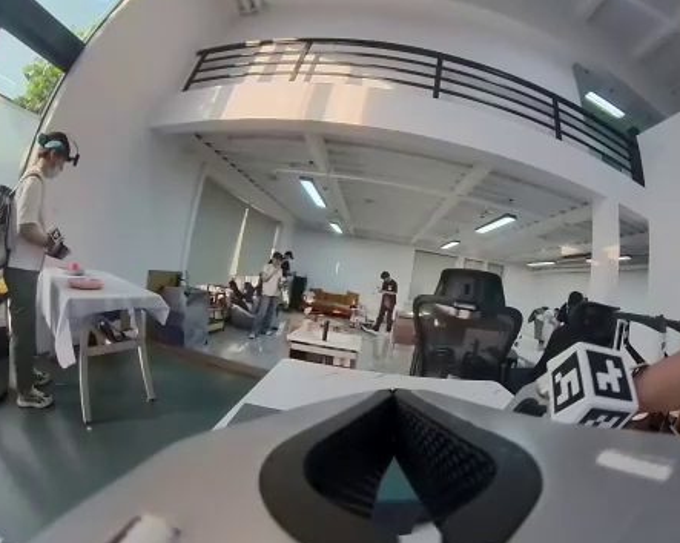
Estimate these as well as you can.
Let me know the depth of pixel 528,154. Its depth is about 168.3 centimeters.
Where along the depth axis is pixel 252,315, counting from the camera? I'd estimate 486.0 centimeters.
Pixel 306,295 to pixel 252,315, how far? About 123.1 centimeters.
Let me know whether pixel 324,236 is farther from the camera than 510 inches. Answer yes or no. No.
